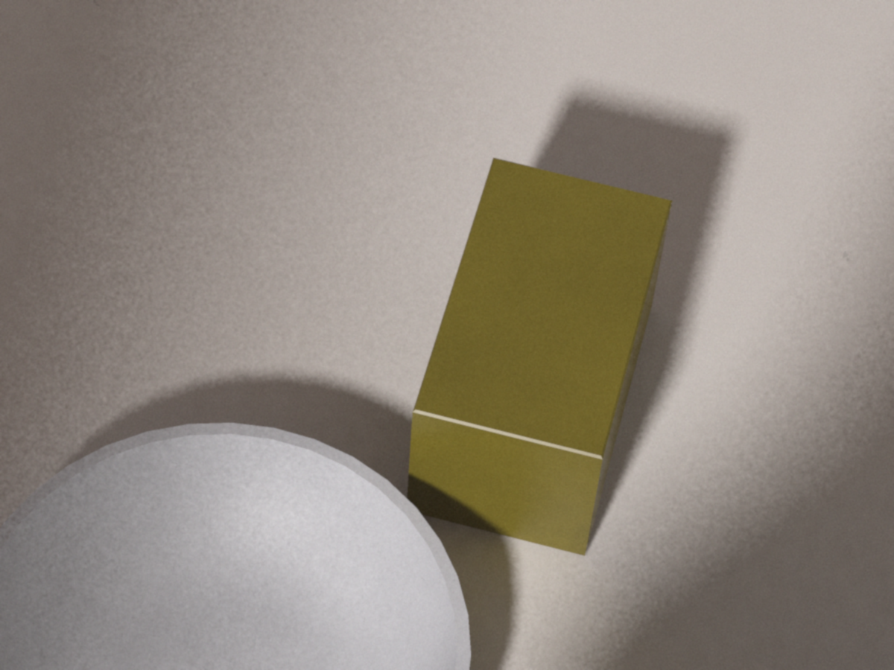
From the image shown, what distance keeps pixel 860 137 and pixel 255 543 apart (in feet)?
0.645

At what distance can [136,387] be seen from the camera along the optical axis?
0.660 meters

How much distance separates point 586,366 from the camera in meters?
0.614

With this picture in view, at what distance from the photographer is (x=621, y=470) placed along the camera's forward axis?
65.4 centimetres

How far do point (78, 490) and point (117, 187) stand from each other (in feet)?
0.334

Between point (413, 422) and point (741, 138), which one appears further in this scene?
point (741, 138)

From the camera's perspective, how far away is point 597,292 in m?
0.625

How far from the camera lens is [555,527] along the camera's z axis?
63.3 centimetres

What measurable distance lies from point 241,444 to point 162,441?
0.018 meters

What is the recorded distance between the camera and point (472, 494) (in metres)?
0.630

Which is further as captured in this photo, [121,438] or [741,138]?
[741,138]

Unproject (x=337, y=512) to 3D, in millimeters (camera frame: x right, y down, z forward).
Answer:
(-25, 41, 627)

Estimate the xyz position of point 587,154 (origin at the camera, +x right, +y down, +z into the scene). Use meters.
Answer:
(0.036, -0.046, 0.703)

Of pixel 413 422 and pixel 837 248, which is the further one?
pixel 837 248

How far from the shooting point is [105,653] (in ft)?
2.026

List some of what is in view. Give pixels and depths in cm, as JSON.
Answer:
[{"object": "block", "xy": [536, 356], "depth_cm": 61.5}]

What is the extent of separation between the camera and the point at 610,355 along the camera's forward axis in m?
0.616
